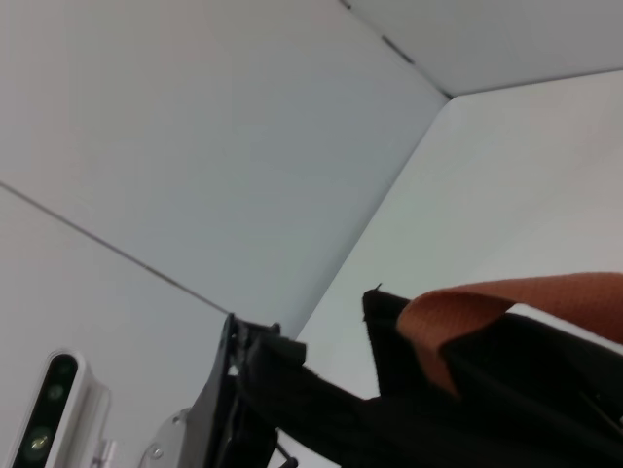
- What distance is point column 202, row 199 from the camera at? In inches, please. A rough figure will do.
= 28
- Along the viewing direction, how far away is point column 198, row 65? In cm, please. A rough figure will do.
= 68
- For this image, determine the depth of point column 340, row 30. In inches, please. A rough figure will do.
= 29
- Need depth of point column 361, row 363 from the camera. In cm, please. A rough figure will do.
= 61
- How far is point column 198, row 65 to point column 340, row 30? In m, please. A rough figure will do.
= 0.18
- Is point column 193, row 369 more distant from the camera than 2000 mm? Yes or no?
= No
